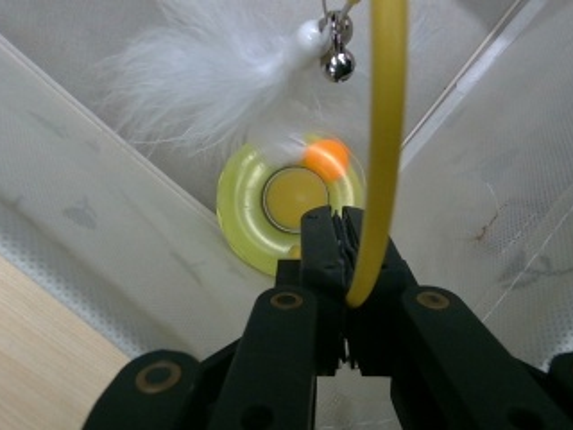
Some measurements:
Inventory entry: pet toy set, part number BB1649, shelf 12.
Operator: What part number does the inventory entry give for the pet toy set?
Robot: The part number given is BB1649.
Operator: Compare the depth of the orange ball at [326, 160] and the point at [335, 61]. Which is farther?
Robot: The point at [335, 61]
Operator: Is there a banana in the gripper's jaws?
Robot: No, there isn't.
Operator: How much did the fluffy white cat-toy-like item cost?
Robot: The photo can't tell us what it cost.
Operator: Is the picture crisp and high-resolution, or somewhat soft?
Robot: Somewhat soft
